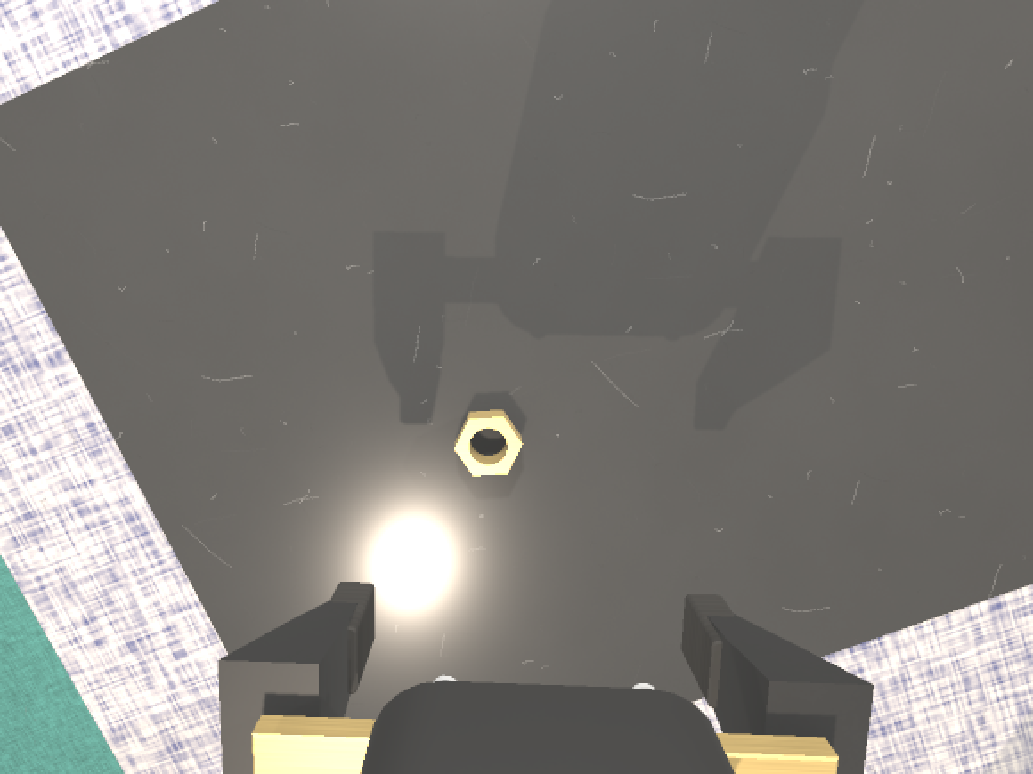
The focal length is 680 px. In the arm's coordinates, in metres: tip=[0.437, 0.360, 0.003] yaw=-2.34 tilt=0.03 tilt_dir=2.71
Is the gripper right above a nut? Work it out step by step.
Nut: pixel (488, 461)
Spot straight below the gripper: (517, 514)
Offset right in the picture: about -0.011 m
Offset up in the picture: about 0.021 m
Picture right, in the arm's axes = (cos(yaw), sin(yaw)) = (cos(-2.34), sin(-2.34)) = (-0.696, -0.718)
Picture up, in the arm's axes = (-sin(yaw), cos(yaw)) = (0.718, -0.696)
Move = offset right * picture right + offset up * picture up = -0.011 * (-0.696, -0.718) + 0.021 * (0.718, -0.696) = (0.023, -0.007) m
Goal = tip + move = (0.437, 0.360) + (0.023, -0.007) = (0.460, 0.353) m
Distance to move = sqrt(0.023^2 + (-0.007)^2) = 0.024 m
Lined up (within 0.02 m)? 0.024 >= 0.02, so no
